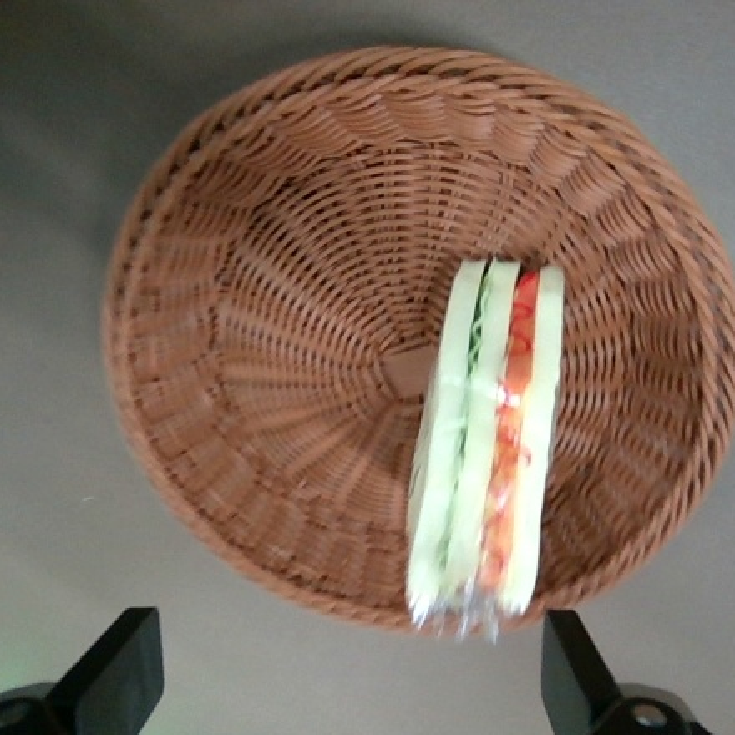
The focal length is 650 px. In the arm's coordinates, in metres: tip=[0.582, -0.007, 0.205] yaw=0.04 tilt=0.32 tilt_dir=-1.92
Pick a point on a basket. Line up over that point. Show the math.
Basket: at (266, 334)
Spot straight below the gripper: (424, 349)
Gap right in the image ~ -0.083 m
Gap up in the image ~ 0.004 m
Image right, in the arm's axes = (cos(yaw), sin(yaw)) = (cos(0.04), sin(0.04)) = (0.999, 0.040)
Image up, in the arm's axes = (-sin(yaw), cos(yaw)) = (-0.040, 0.999)
Move = gap right * image right + gap up * image up = -0.083 * (0.999, 0.040) + 0.004 * (-0.040, 0.999) = (-0.083, 0.001) m
Target = tip + move = (0.582, -0.007) + (-0.083, 0.001) = (0.499, -0.006) m
Length of the move = sqrt((-0.083)**2 + 0.001**2) = 0.083 m
Lined up to begin with (within 0.02 m)? 0.083 >= 0.02, so no
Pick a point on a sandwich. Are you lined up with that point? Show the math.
Sandwich: at (486, 451)
Spot straight below the gripper: (424, 349)
Gap right in the image ~ 0.033 m
Gap up in the image ~ -0.014 m
Image right, in the arm's axes = (cos(yaw), sin(yaw)) = (cos(0.04), sin(0.04)) = (0.999, 0.040)
Image up, in the arm's axes = (-sin(yaw), cos(yaw)) = (-0.040, 0.999)
Move = gap right * image right + gap up * image up = 0.033 * (0.999, 0.040) + (-0.014) * (-0.040, 0.999) = (0.034, -0.013) m
Target = tip + move = (0.582, -0.007) + (0.034, -0.013) = (0.616, -0.020) m
Length of the move = sqrt(0.034**2 + (-0.013)**2) = 0.036 m
Lined up (within 0.02 m)? 0.036 >= 0.02, so no
